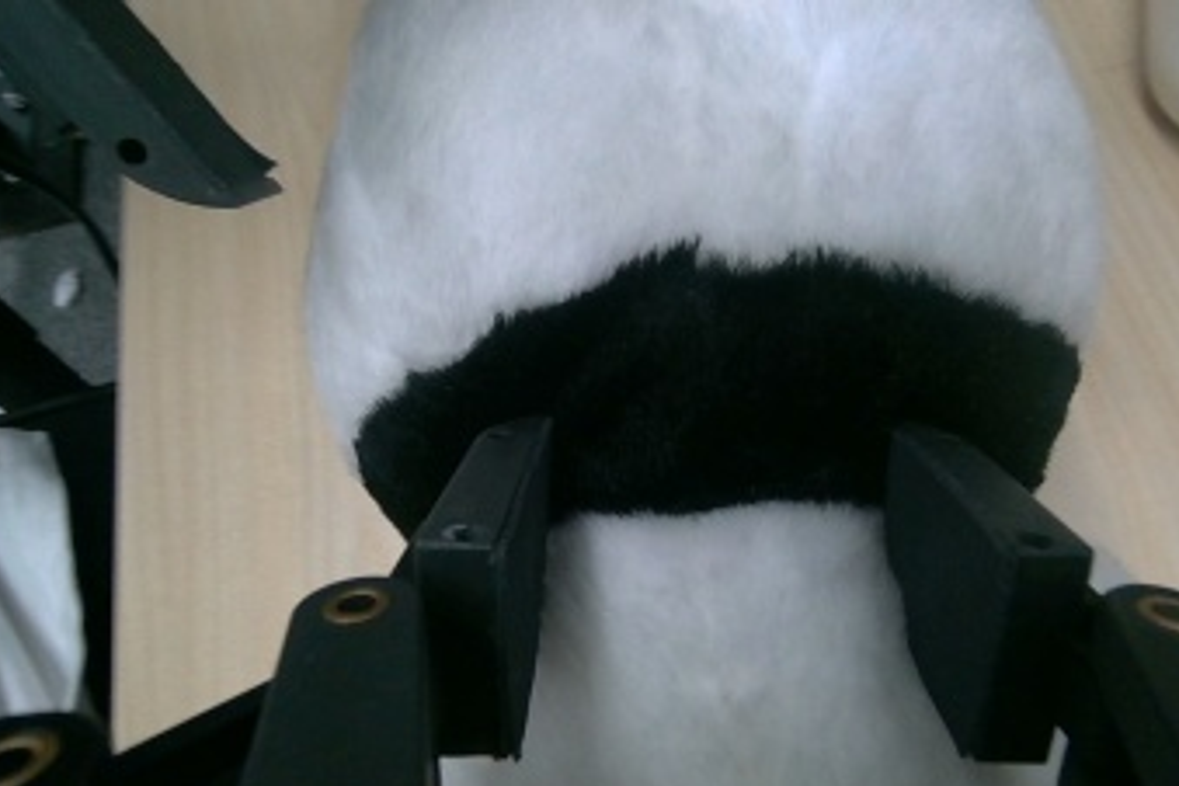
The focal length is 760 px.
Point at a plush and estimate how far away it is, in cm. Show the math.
Location: (704, 158)
Opposite edges: (332, 417), (1062, 417)
Span in the image = 1062 - 332 = 730 px
Actual span ≈ 10.3 cm
Distance = focal length × actual span / span in the image = 760 × 10.3 / 730 = 10.7 cm
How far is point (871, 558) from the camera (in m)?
0.091
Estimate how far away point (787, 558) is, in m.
0.105
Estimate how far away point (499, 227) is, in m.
0.103
